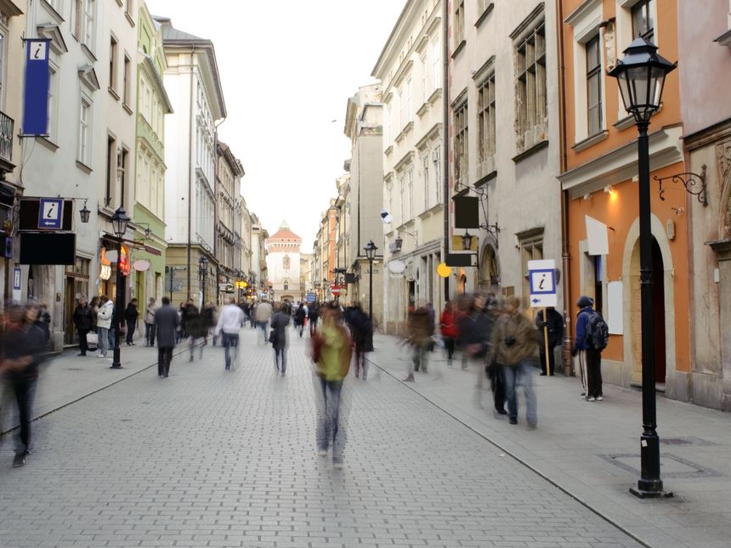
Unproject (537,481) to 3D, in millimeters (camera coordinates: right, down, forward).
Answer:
(1611, 1951, 9496)

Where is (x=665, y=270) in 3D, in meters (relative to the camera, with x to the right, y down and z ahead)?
(5.17, -0.08, 17.34)

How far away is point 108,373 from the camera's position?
2175cm

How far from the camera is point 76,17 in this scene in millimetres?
29122

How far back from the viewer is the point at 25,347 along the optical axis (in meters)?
9.67

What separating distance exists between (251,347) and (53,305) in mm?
11645

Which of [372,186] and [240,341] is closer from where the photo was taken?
[240,341]

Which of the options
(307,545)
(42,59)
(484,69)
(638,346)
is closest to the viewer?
(307,545)

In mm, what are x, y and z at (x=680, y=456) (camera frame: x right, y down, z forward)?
(3313, 1920, 10752)

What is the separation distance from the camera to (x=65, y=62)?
27580 mm

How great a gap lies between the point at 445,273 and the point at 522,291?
20.3ft

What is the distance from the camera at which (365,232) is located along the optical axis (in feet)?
217

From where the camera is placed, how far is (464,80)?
32417 mm

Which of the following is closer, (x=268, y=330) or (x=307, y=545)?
(x=307, y=545)

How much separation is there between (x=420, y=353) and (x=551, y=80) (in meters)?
7.06

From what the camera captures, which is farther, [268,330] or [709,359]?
[268,330]

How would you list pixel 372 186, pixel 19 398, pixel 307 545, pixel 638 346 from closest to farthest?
pixel 307 545 < pixel 19 398 < pixel 638 346 < pixel 372 186

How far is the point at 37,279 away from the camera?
84.5ft

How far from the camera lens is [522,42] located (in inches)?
994

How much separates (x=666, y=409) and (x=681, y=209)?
11.3 ft

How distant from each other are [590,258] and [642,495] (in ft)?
44.4

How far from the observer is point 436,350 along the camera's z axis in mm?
33910

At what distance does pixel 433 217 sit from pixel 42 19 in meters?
18.2
